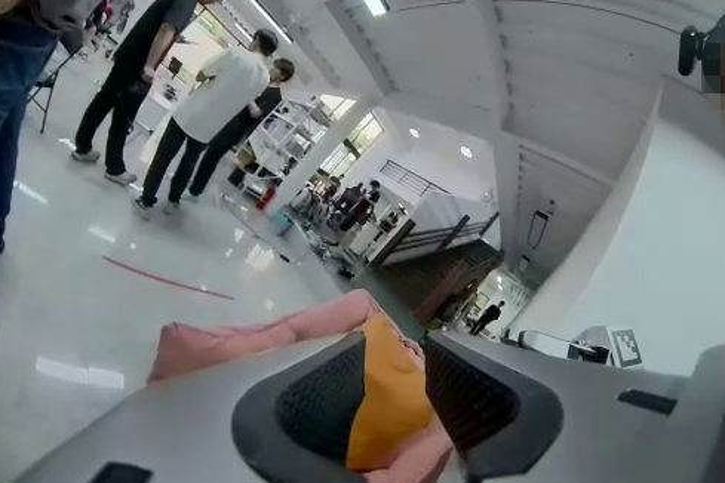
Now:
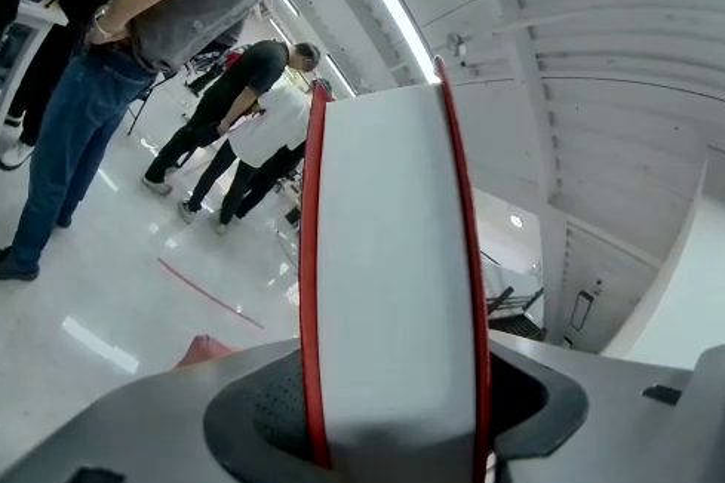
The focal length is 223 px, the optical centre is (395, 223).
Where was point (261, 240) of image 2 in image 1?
[208, 209]
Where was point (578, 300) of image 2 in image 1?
[534, 220]
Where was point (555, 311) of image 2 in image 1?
[511, 233]
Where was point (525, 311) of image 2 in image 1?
[482, 236]
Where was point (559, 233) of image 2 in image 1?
[512, 157]
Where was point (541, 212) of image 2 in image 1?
[494, 138]
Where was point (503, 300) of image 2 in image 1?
[461, 228]
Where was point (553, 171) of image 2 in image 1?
[505, 96]
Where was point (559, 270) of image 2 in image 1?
[513, 194]
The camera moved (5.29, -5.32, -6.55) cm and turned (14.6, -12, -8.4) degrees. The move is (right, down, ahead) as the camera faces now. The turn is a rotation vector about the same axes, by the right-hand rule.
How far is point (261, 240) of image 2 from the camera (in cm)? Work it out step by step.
Match in image 1: (208, 209)
Lens distortion: too large to triangulate
Depth by eye ≈ 248.9 cm
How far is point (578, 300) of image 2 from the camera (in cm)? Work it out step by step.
Match in image 1: (534, 220)
Lens distortion: too large to triangulate
Depth by eye ≈ 223.9 cm
